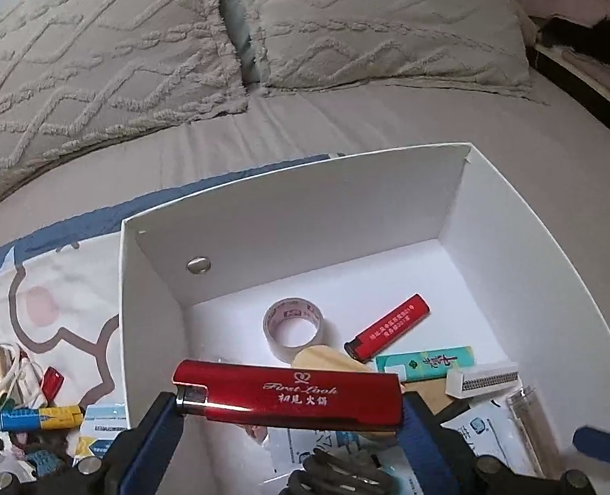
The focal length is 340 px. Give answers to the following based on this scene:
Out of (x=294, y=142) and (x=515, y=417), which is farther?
(x=294, y=142)

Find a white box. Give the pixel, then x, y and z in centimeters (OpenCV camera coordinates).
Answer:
(148, 284), at (-10.3, 2.2, 20.4)

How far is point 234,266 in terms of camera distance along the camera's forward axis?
0.263 meters

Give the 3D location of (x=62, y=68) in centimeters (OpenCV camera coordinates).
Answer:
(-38.0, -32.0, 38.7)

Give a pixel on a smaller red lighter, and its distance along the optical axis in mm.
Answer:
(388,328), 249 mm

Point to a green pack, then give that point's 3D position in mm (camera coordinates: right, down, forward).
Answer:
(426,363), at (90, 82, 224)

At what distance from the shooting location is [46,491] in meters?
0.048

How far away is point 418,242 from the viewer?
317mm

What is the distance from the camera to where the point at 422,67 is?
1.903 ft

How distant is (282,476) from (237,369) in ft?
0.435

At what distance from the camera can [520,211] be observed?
19.9 centimetres

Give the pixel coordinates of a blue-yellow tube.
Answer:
(41, 418)

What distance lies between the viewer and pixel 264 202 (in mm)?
226

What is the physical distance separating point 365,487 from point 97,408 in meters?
0.219

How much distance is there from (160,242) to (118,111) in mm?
404

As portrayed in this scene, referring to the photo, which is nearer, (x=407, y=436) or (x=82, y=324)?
(x=407, y=436)

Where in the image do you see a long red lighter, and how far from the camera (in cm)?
[289,396], 10.0 cm

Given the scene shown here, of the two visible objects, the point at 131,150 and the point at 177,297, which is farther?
the point at 131,150

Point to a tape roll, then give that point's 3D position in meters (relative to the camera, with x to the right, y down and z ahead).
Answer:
(293, 321), at (-0.008, 0.056, 0.251)

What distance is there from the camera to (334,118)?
502 millimetres

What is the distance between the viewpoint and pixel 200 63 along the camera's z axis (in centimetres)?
49.5

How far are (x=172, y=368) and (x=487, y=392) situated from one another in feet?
0.723

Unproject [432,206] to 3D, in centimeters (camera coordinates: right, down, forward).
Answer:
(11.1, -3.8, 27.8)
